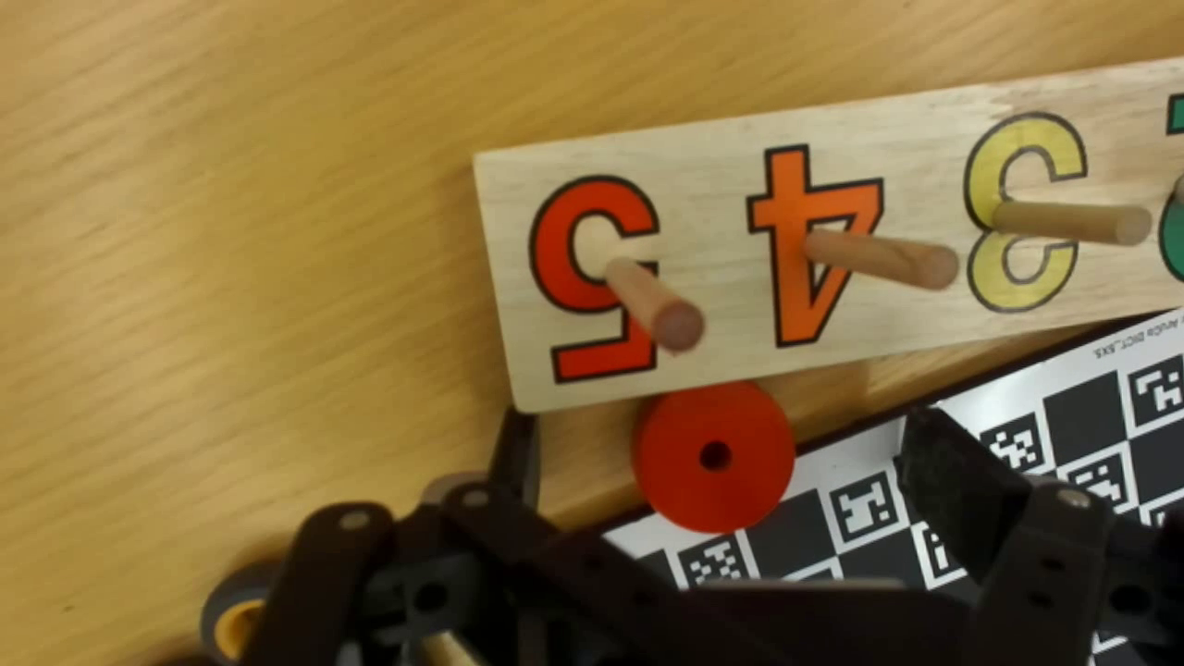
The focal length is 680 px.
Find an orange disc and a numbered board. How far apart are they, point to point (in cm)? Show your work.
Orange disc: at (713, 437), depth ≈ 15.0 cm
Numbered board: at (700, 197), depth ≈ 13.4 cm
Offset in the image plane ≈ 5.0 cm
Depth offset = 15.0 − 13.4 = 1.6 cm
Distance = √(offset in the image plane² + depth offset²) = √(5.0² + 1.6²) = 5.2 cm
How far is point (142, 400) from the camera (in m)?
0.14
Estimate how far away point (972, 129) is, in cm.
13.6
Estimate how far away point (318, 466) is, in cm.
15.3
